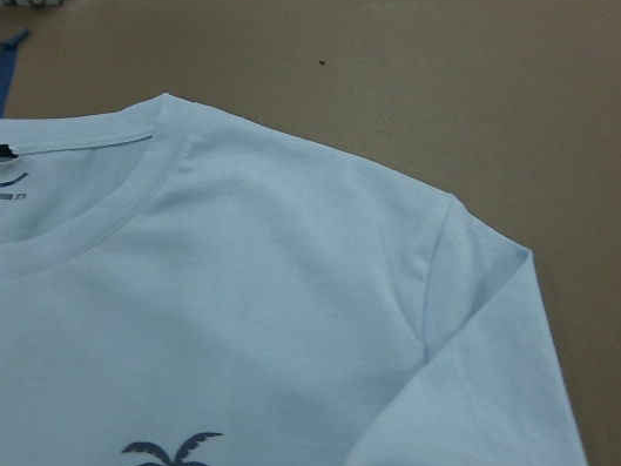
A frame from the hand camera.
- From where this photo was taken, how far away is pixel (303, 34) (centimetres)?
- 33.4 cm.
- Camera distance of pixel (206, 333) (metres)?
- 0.244 m.
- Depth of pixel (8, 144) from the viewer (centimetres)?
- 28.7 cm.
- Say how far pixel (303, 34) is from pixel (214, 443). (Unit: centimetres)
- 23.9 cm.
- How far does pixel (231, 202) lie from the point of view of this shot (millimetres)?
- 276 mm.
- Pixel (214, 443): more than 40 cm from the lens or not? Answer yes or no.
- No.
